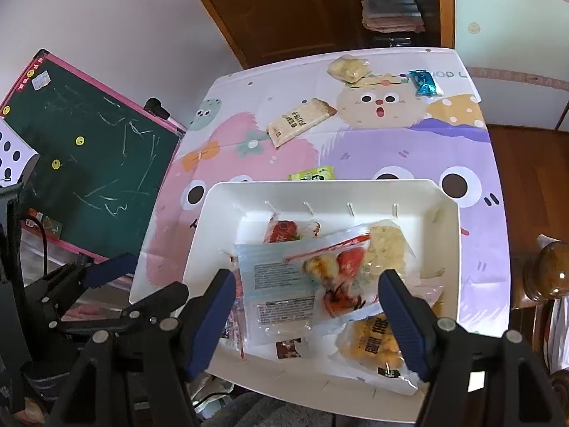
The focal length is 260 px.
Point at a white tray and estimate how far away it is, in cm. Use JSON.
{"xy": [206, 211], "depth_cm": 33.5}
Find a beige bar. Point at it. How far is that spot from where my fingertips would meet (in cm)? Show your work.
Where the fingertips would meet: pixel (308, 276), depth: about 12.9 cm
Beige bar: pixel (302, 121), depth: about 44.9 cm
Ahead = object depth - fingertip depth = 44.9 - 12.9 = 32.0 cm
Right of the fingertips: about -0.9 cm
Down from the fingertips: about -19.0 cm
Distance = sqrt(ahead^2 + right^2 + down^2) = sqrt(32.0^2 + (-0.9)^2 + (-19.0)^2) = 37.2 cm
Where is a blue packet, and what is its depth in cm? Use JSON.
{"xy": [424, 82], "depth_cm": 39.2}
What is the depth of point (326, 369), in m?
0.27
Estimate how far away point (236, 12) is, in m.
1.23
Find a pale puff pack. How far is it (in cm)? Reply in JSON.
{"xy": [350, 69], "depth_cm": 45.7}
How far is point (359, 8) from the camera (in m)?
1.11
